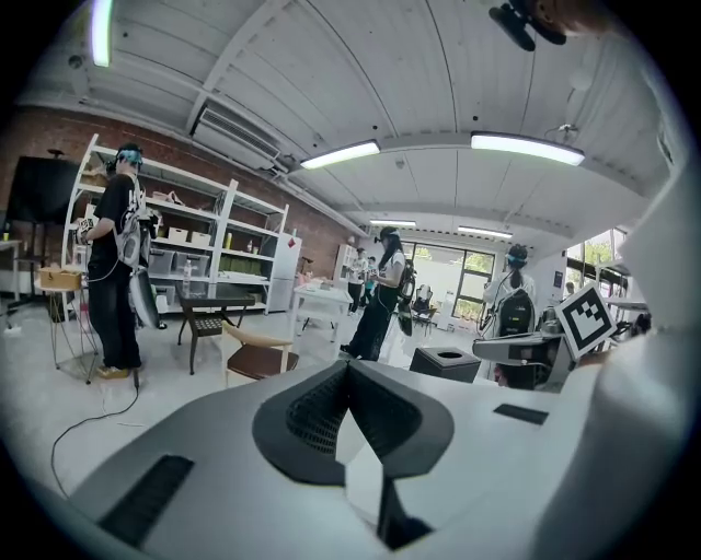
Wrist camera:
depth at the spot at pixel (x=232, y=221): 1.96m
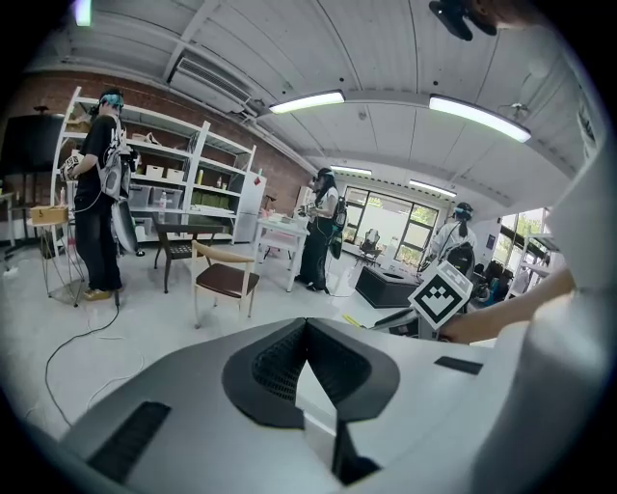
depth at the spot at pixel (x=210, y=308): 1.09m
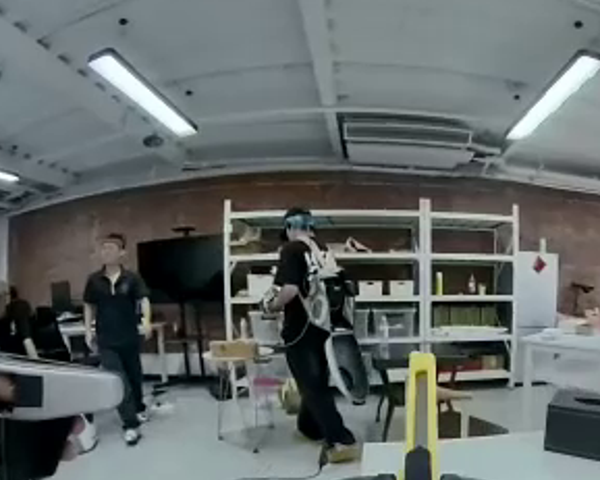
depth at the spot at pixel (x=383, y=136): 3.16m
